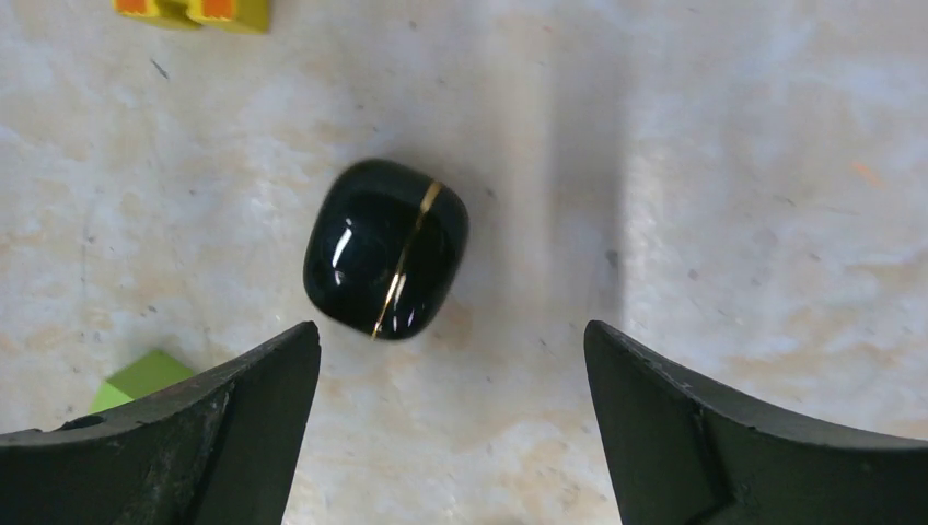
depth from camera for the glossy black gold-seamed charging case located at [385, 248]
13.0 centimeters

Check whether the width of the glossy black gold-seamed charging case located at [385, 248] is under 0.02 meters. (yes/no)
No

